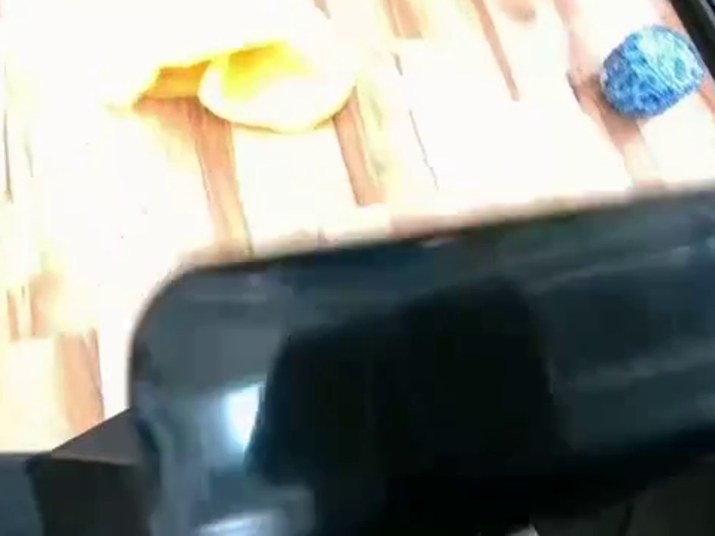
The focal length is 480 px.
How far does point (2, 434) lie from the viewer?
0.23 meters

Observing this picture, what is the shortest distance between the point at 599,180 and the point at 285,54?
236 millimetres

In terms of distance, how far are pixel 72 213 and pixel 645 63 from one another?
0.40 meters

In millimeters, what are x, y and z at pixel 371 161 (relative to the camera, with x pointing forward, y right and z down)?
(321, 9, -70)

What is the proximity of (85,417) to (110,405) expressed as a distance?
0.01 m

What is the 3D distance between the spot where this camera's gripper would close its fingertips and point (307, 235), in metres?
0.19

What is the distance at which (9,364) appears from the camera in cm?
23.8

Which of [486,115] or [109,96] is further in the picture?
[486,115]

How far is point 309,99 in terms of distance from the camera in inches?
12.51

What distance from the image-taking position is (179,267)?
27.2 centimetres

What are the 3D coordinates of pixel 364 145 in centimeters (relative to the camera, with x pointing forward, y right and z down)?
(32.4, 0.4, -8.2)

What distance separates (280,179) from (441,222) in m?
0.11

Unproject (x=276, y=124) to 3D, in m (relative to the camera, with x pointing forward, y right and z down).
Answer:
(0.311, -0.053, -0.093)

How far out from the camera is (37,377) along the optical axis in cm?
23.9

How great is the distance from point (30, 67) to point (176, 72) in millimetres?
91

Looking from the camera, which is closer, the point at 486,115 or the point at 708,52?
the point at 486,115

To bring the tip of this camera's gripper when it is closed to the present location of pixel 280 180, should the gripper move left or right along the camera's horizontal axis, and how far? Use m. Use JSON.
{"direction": "left", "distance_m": 0.055}

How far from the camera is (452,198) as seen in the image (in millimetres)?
323

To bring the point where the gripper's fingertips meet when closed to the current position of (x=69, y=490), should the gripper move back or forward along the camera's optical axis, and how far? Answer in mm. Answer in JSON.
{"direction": "back", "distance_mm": 75}

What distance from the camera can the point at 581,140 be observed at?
1.183ft

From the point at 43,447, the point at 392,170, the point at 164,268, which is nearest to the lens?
the point at 43,447

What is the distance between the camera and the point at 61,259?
10.27 inches

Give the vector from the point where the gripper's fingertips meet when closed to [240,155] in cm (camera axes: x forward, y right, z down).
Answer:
(19.4, -8.0, -9.0)

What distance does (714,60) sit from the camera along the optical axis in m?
0.41

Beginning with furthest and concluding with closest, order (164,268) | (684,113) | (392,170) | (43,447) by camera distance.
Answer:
(684,113) → (392,170) → (164,268) → (43,447)

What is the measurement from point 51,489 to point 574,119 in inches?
15.78

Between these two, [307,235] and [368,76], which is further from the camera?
[368,76]
